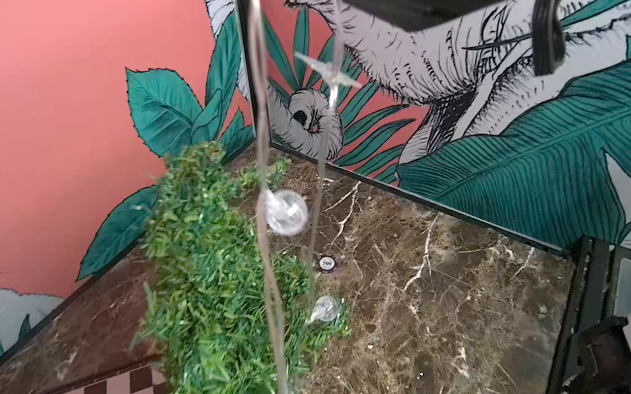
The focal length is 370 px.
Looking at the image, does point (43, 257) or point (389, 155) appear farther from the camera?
point (389, 155)

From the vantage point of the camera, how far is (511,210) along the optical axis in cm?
74.8

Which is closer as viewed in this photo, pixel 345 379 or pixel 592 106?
pixel 345 379

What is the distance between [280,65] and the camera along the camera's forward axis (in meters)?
0.872

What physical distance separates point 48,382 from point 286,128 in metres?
0.706

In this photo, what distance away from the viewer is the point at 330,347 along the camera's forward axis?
1.821 feet

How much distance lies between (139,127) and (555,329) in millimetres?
773

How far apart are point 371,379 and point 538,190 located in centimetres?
44.8

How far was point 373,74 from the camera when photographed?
75.6cm

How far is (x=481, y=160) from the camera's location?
2.387ft

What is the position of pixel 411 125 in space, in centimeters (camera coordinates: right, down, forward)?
(18.7, -12.9, 76.9)

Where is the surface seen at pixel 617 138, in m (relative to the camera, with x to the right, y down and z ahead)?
(0.447, -0.077, 0.594)

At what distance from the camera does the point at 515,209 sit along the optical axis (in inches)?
29.25

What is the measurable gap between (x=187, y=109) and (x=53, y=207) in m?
0.317

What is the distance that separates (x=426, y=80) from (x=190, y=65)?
0.458m

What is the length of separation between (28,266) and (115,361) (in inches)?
8.43

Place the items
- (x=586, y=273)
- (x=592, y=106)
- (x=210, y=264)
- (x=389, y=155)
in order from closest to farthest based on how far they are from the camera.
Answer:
(x=210, y=264)
(x=592, y=106)
(x=586, y=273)
(x=389, y=155)

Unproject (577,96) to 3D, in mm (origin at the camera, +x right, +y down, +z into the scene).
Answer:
(385, -135, 593)

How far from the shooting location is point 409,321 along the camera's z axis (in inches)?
22.97

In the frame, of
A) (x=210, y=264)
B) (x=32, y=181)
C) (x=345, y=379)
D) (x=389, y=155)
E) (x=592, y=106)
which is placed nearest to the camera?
(x=210, y=264)

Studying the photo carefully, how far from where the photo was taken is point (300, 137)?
0.960 metres

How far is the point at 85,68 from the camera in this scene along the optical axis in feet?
1.917

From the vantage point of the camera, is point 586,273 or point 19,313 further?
point 586,273
